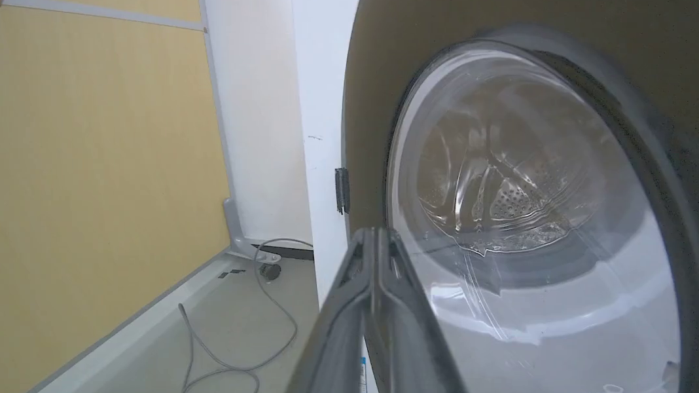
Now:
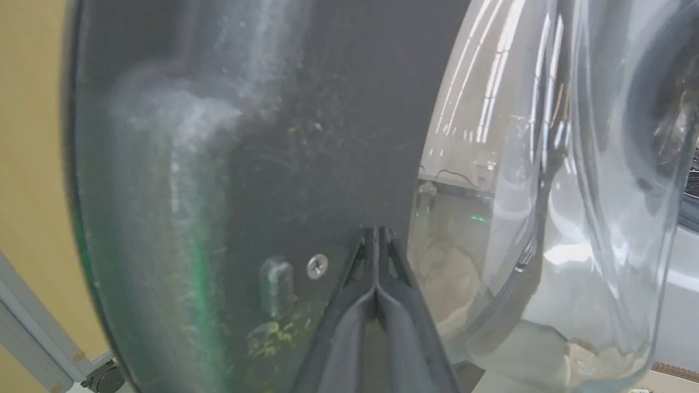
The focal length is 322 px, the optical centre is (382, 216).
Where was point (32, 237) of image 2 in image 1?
out of view
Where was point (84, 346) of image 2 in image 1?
out of view
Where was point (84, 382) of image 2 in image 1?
out of view
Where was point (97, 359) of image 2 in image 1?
out of view
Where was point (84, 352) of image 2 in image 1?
out of view
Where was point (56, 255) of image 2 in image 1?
out of view
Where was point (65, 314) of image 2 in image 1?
out of view
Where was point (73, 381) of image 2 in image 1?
out of view
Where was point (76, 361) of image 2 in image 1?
out of view
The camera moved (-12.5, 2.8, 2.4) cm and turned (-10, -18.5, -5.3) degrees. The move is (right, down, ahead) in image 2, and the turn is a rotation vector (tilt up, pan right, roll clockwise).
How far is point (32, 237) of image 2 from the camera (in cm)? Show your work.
Same point in image 1: out of view, so can't triangulate
Estimated depth ≈ 49.8 cm
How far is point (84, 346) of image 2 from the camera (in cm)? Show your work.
Same point in image 1: out of view, so can't triangulate
Estimated depth ≈ 60.4 cm
